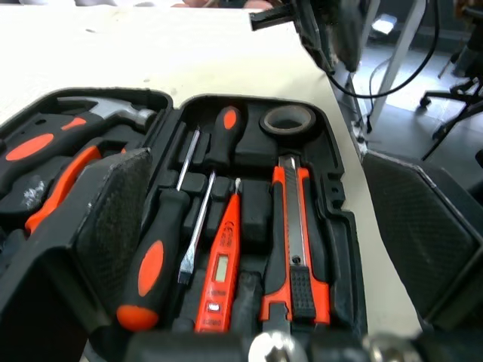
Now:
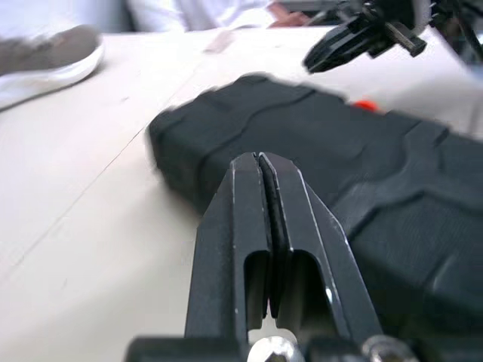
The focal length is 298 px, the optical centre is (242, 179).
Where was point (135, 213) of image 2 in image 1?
out of view
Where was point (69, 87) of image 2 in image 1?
out of view
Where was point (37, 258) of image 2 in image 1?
out of view
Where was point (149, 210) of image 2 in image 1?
out of view
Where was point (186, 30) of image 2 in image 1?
[72, 5]
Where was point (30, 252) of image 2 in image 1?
out of view
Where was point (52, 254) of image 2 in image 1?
out of view
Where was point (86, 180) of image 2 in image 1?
out of view
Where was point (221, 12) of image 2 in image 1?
out of view
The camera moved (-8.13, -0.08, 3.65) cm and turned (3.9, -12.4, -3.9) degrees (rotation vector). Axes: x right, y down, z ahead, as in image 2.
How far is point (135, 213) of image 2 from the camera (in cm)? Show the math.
Match in image 1: out of view, so can't triangulate
Estimated depth ≈ 23.6 cm
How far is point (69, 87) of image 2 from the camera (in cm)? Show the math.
Match in image 1: out of view, so can't triangulate
Estimated depth ≈ 51.2 cm
